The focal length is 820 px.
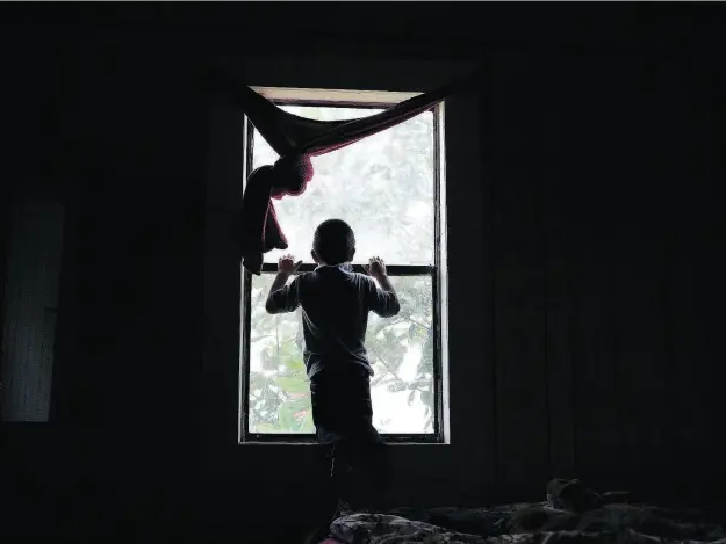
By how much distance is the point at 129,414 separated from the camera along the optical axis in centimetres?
339

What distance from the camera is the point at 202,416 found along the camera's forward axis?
3.38 m

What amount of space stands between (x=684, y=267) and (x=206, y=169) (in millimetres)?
2160

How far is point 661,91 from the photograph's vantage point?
12.3ft

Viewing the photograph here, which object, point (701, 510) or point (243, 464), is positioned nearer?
point (701, 510)

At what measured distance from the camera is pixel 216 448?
336cm

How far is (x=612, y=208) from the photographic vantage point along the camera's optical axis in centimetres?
368

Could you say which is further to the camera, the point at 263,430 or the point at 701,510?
the point at 263,430

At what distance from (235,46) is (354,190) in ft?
2.71

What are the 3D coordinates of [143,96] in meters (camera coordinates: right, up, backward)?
(-0.95, 0.76, -3.58)

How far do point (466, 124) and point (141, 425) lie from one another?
6.21 ft

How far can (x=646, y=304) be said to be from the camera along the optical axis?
362cm

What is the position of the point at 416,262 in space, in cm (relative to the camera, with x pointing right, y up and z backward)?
(24, 4, -365)

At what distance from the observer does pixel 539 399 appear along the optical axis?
3.51m

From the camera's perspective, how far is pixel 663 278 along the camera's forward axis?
143 inches

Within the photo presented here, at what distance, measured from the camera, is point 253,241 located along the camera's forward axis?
3.41 m

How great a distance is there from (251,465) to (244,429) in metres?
0.19

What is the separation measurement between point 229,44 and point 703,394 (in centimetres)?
260

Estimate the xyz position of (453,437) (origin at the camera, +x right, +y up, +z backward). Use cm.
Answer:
(38, -70, -343)

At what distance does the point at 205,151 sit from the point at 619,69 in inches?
75.7
